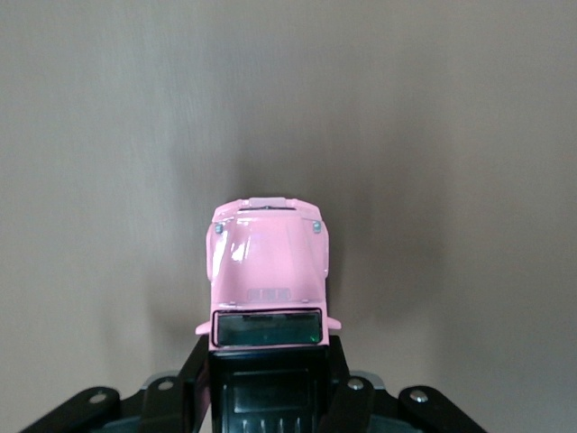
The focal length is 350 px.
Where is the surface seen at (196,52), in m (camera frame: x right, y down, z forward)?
(-0.041, -0.074, 0.152)

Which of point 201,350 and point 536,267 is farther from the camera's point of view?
point 536,267

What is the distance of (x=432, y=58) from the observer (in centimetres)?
16.4

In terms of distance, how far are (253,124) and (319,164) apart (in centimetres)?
3.5

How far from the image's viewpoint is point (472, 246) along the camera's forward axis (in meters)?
0.178

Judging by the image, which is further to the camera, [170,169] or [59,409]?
[170,169]

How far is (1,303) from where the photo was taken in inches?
6.14

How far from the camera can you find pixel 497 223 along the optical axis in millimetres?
177

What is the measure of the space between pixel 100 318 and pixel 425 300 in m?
0.159

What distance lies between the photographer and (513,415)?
0.630 ft

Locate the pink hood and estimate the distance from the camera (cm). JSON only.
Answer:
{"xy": [268, 271], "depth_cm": 13.1}

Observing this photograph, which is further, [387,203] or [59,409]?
[387,203]

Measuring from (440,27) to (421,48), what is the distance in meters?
0.013

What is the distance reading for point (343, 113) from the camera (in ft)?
0.532

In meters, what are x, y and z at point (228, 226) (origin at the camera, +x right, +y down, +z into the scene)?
(-0.024, 0.002, 0.133)

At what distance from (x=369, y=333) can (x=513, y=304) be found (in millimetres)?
80

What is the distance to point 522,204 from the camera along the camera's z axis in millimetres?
178

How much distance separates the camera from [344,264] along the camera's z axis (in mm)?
171
